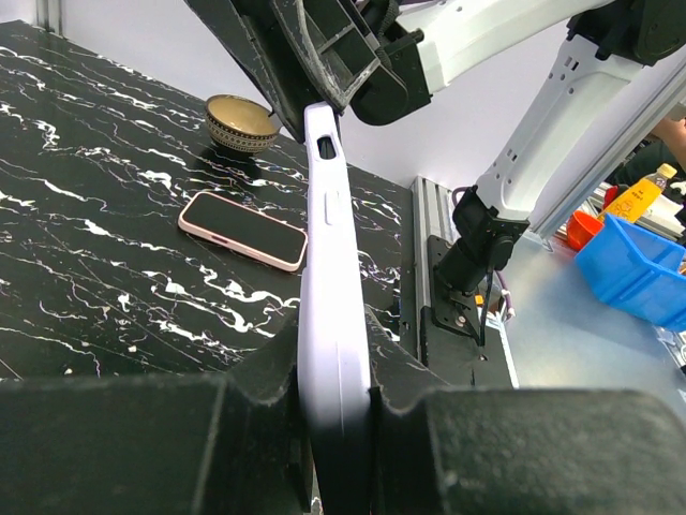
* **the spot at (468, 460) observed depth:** 3.6 centimetres
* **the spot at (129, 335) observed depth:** 36.6 centimetres
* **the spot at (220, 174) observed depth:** 59.3 centimetres
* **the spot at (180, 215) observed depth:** 48.4 centimetres
